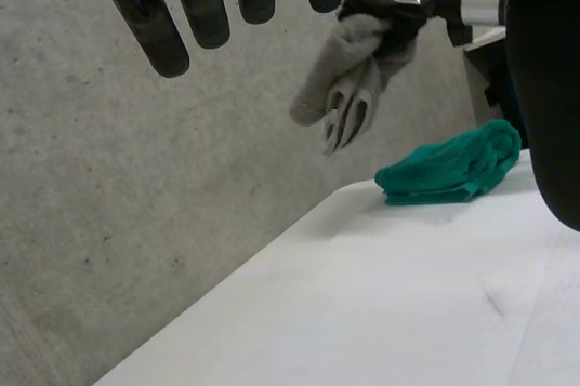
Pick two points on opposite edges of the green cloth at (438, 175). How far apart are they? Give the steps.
Real span: about 23.9 cm
Edges: (385, 195), (520, 145)
Apparent span = sqrt((520 - 385)^2 + (195 - 145)^2) = 144 px
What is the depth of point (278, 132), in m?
0.914
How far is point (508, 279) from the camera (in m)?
0.424
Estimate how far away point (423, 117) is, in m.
1.391
